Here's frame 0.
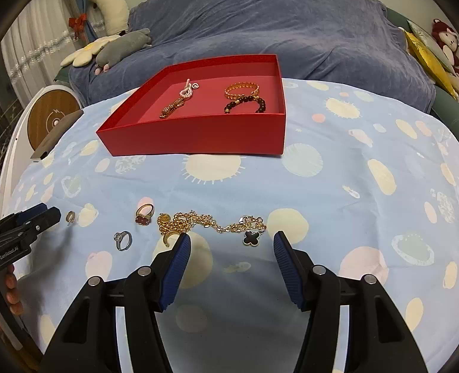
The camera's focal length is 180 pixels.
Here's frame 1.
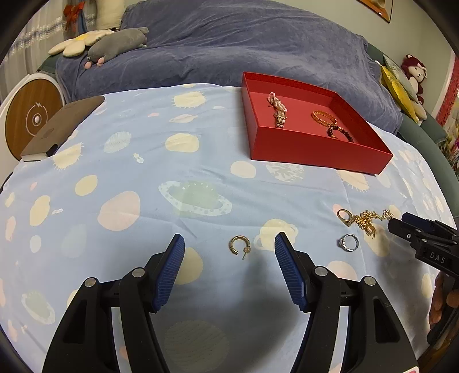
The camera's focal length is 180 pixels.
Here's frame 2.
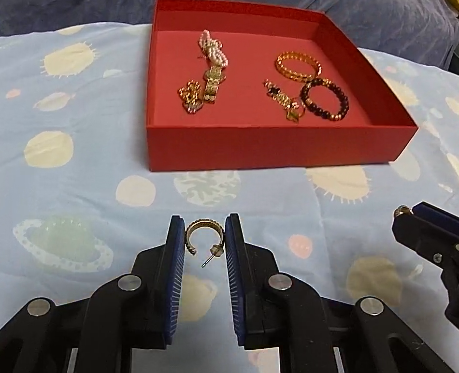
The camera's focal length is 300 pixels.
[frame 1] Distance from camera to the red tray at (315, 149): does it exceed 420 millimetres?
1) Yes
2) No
2
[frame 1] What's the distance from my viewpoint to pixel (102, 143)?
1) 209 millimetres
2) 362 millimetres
1
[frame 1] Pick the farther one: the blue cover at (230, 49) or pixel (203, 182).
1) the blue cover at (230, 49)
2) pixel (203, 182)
1
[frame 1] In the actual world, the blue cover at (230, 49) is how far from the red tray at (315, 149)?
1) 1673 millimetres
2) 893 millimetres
2
